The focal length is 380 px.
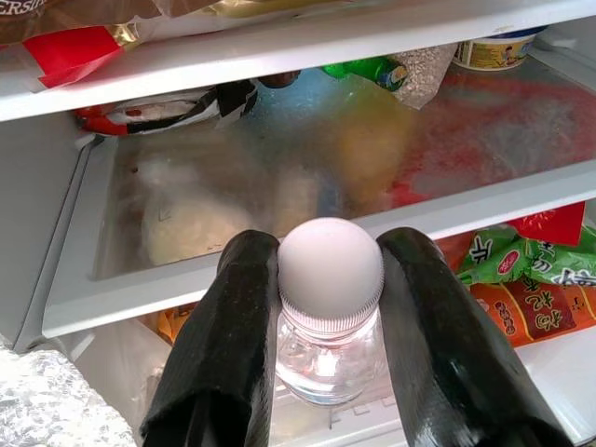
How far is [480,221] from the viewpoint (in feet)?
0.891

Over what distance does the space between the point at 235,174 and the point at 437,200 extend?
201mm

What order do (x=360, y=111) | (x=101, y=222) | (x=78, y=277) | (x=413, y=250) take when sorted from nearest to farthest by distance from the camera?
1. (x=413, y=250)
2. (x=78, y=277)
3. (x=101, y=222)
4. (x=360, y=111)

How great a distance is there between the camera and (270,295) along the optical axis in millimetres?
76

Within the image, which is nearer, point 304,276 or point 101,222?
point 304,276

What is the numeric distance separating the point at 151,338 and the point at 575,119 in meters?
0.460

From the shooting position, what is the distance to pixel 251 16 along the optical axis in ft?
0.455

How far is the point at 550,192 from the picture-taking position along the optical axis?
0.284 metres

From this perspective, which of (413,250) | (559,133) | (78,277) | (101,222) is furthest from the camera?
(559,133)

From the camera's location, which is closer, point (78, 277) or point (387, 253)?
point (387, 253)

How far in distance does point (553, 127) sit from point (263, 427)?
41.7 centimetres

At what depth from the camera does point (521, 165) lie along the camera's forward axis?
354mm

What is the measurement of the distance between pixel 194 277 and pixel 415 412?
8.42 inches

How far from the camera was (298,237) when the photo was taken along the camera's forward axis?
96 millimetres

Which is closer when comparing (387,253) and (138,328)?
(387,253)

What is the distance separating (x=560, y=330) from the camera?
1.332 feet

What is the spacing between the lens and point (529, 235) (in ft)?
1.158

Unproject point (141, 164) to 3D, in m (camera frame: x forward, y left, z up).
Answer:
(0.383, 0.163, 0.061)

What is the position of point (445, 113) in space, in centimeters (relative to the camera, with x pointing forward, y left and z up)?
(40.5, -15.5, 12.0)

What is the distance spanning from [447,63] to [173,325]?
38.6cm

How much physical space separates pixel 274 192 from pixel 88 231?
169 mm

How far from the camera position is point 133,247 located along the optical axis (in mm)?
349

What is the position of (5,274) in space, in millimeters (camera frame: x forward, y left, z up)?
(240, 188, -31)
